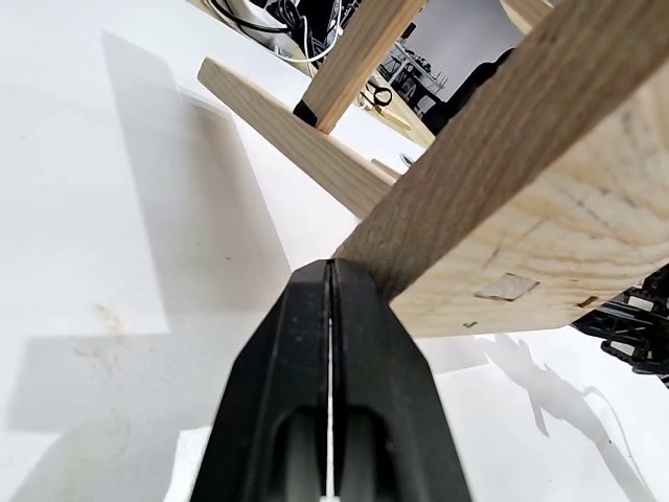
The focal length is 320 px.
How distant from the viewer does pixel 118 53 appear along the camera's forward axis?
20.8 centimetres

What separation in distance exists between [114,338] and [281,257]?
94 mm

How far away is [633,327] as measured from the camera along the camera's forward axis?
24.3cm

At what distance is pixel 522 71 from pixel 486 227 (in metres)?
0.03

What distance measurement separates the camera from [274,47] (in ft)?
1.50

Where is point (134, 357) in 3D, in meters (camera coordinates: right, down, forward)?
(-0.067, 0.033, 0.108)

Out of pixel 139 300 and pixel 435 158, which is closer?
pixel 435 158

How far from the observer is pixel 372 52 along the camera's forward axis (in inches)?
5.98

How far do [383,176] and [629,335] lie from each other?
0.25 meters

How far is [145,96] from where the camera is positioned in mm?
198

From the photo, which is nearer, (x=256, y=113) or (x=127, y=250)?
(x=127, y=250)

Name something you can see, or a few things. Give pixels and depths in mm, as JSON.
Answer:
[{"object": "crossbar", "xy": [287, 130], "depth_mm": 169}]

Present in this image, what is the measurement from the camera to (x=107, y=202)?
0.14 metres

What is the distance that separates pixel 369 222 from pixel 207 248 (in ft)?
0.31

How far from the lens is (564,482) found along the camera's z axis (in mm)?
229

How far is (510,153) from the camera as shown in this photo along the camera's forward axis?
0.220 ft

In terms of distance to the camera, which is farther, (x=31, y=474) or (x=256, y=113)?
(x=256, y=113)

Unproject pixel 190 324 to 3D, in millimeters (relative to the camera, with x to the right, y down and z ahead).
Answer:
(-57, 26, 127)
